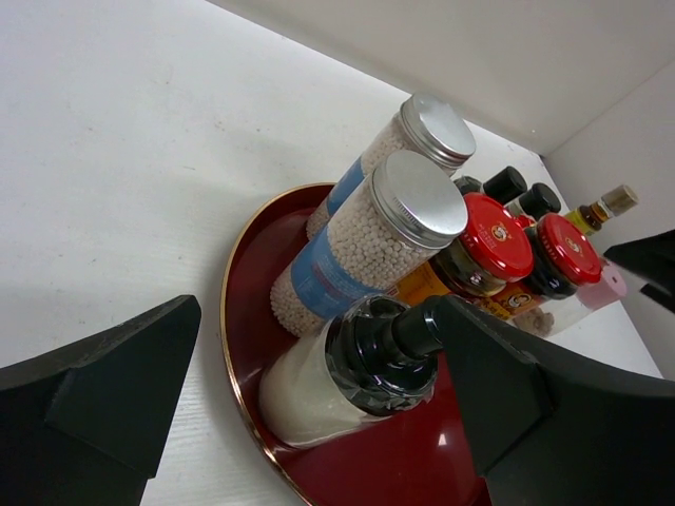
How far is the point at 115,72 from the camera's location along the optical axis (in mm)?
352

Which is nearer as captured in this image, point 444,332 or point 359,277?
point 444,332

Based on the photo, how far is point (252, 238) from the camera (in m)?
0.327

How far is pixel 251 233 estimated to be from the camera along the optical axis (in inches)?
12.53

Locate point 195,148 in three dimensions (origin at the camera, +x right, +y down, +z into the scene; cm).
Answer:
(-11.7, -9.6, 35.6)

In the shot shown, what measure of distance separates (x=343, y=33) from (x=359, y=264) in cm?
48.0

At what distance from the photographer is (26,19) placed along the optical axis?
1.088 ft

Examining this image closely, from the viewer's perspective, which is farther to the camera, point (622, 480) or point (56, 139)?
point (56, 139)

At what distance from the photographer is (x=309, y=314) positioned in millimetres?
280

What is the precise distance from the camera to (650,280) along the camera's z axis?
348 mm

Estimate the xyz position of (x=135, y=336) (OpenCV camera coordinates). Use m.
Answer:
(-0.050, 0.020, 0.105)

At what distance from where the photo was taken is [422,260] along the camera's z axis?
8.99 inches

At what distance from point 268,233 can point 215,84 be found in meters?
0.182

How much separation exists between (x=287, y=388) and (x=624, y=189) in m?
0.439

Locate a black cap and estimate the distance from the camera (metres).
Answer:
(369, 353), 0.191 metres

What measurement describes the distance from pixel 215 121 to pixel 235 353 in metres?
0.227

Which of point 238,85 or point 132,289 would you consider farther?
point 238,85

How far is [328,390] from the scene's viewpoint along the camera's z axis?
20.7cm
